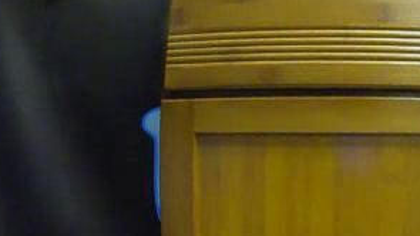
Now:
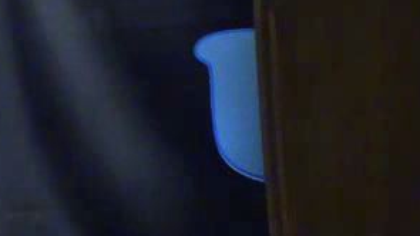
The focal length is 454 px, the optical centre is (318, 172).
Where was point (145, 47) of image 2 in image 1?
[99, 112]
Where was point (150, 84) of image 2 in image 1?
[99, 147]
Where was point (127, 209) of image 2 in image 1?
out of view
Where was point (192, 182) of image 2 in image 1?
out of view
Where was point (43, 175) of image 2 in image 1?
out of view
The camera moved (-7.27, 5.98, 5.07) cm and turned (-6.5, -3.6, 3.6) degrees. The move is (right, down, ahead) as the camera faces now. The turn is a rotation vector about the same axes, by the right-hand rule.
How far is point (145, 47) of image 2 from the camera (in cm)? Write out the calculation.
Match in image 1: (99, 112)
Lens distortion: too large to triangulate
Depth ≈ 76.1 cm
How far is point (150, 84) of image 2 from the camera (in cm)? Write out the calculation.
Match in image 1: (99, 147)
Lens distortion: too large to triangulate
Depth ≈ 77.4 cm
